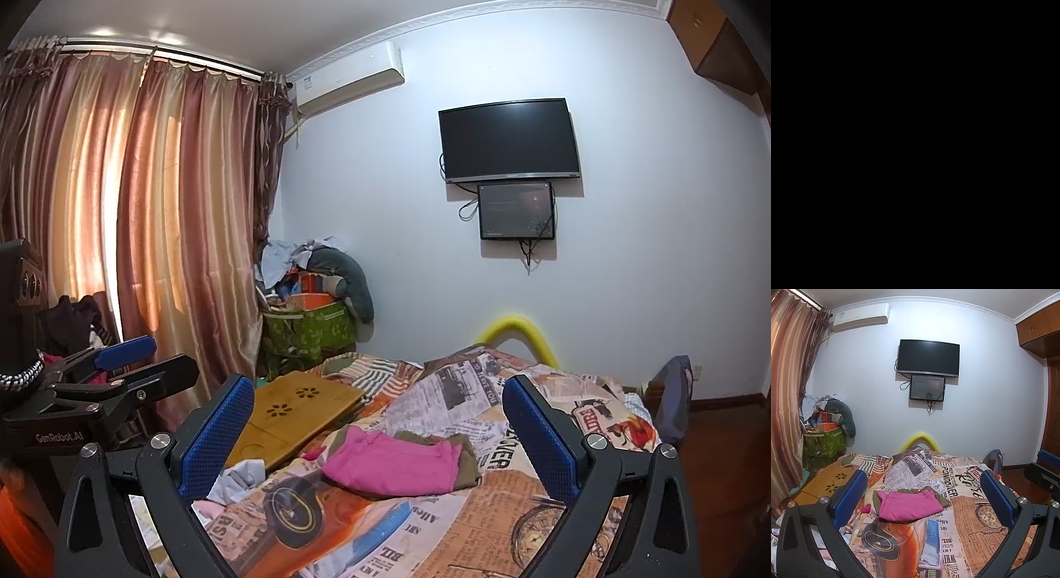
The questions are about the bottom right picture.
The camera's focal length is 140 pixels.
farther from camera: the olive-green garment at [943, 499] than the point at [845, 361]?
no
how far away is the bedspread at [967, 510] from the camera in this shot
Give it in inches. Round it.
18 in
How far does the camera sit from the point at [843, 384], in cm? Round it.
156 cm
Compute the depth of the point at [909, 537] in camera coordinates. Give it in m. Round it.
0.37 m
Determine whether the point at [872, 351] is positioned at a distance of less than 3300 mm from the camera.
yes
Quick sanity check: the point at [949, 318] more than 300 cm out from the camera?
no
